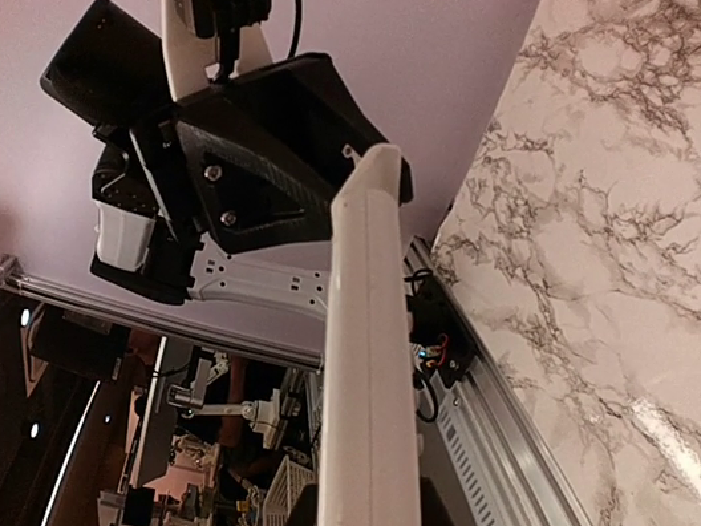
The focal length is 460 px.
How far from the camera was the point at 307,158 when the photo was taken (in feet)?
0.67

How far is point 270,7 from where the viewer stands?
6.45 inches

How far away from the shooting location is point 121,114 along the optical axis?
22.8 cm

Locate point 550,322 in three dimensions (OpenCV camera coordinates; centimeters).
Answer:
(19.6, 5.7, 41.7)

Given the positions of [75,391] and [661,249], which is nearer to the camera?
[661,249]

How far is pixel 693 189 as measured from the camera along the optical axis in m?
0.28

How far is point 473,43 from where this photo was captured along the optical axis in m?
0.66

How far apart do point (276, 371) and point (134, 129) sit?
4.637 ft

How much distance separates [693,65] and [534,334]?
30.3 centimetres

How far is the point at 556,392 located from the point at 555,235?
0.16 m

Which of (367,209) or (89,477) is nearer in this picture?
(367,209)

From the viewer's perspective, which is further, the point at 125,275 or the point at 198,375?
the point at 198,375

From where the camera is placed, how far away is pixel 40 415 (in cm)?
394.6

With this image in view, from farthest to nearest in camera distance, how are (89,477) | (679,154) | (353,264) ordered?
(89,477) → (679,154) → (353,264)

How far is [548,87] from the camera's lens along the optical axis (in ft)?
1.68

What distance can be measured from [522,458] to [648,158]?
0.990 ft

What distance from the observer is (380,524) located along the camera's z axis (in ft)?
0.20

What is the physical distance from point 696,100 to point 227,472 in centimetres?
379.9

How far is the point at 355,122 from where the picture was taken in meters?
0.17

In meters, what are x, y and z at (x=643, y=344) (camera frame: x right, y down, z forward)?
(0.228, 0.063, 0.303)

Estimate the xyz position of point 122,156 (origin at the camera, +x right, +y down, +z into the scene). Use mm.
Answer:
(-152, -71, 274)

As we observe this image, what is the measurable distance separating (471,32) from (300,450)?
1218 millimetres

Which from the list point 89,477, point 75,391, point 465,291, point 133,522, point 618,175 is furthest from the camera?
point 75,391
